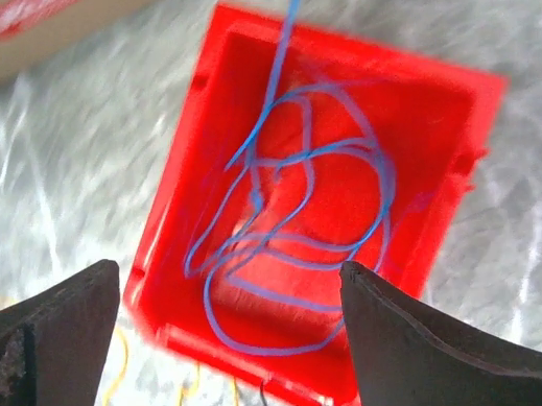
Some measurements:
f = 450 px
### fingers to the red tray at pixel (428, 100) how far
No need to be exact.
117 mm

